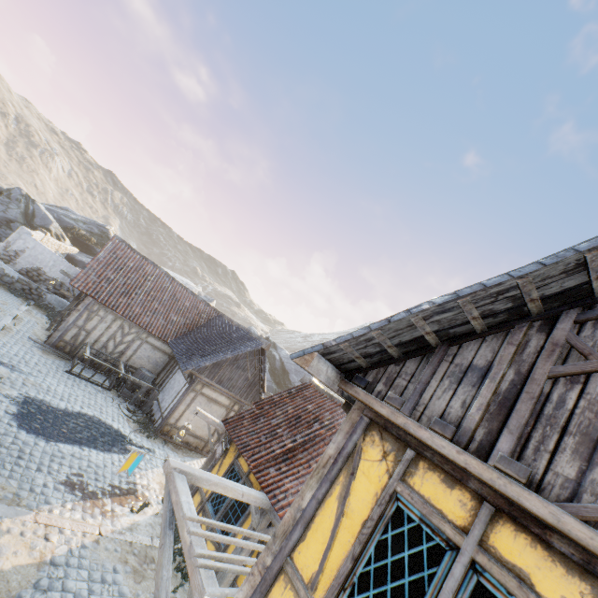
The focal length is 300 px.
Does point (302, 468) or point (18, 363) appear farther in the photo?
point (18, 363)

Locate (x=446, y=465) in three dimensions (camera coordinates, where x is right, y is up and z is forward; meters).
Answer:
(1.42, -1.61, 2.89)

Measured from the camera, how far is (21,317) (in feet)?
49.4

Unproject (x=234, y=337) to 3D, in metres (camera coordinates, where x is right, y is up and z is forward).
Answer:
(-3.45, -2.06, 15.88)

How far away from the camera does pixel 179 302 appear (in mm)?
18500

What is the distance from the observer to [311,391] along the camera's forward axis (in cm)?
1165

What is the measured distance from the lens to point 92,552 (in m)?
6.60

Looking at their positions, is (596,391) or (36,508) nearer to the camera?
(596,391)

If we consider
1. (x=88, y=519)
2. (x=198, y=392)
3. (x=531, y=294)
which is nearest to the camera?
(x=531, y=294)

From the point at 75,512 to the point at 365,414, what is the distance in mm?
8005

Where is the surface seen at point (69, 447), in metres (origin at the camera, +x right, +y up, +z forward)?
(-6.94, -4.48, 9.05)

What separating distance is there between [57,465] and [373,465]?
361 inches

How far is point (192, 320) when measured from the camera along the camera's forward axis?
1864 cm

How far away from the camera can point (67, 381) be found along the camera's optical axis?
12.4 m

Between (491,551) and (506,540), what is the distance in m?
0.16

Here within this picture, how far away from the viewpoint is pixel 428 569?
256cm

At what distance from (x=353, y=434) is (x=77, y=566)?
6887 mm

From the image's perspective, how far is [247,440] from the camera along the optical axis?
9258mm

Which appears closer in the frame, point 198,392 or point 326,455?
point 326,455

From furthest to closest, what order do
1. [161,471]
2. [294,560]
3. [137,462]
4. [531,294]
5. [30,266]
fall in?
[30,266], [161,471], [137,462], [294,560], [531,294]

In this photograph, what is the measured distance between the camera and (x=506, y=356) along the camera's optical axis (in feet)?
9.50

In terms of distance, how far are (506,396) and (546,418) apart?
1.03 feet

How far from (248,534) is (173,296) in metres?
15.2
